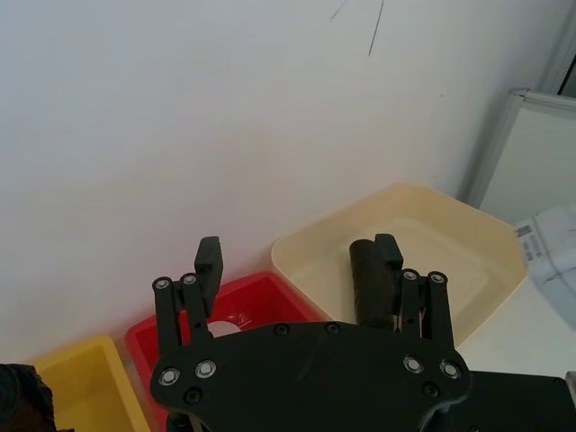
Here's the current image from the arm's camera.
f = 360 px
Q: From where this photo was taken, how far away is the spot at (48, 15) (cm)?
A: 22.9
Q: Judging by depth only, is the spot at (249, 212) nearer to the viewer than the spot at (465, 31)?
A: yes
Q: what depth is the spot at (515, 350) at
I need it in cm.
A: 46.2
